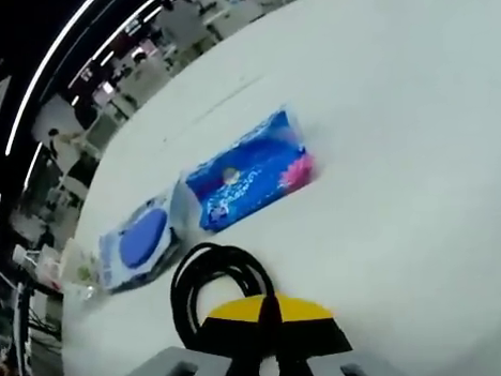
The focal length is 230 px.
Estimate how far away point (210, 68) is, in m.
0.603
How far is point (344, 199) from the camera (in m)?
0.172
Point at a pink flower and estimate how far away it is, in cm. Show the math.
Pixel: (298, 175)
Endpoints: (282, 187), (312, 162)
Apparent size = √((312 - 282)² + (187 - 162)²) = 39 px
Actual size ≈ 3.5 cm
Distance from the camera = focal length × actual size / apparent size = 230 × 3.5 / 39 = 20.6 cm
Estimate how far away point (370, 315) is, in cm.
11.7
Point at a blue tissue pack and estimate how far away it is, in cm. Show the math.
Pixel: (267, 166)
Endpoints: (198, 201), (301, 142)
Apparent size = √((301 - 198)² + (201 - 142)²) = 119 px
Actual size ≈ 12.6 cm
Distance from the camera = focal length × actual size / apparent size = 230 × 12.6 / 119 = 24.4 cm
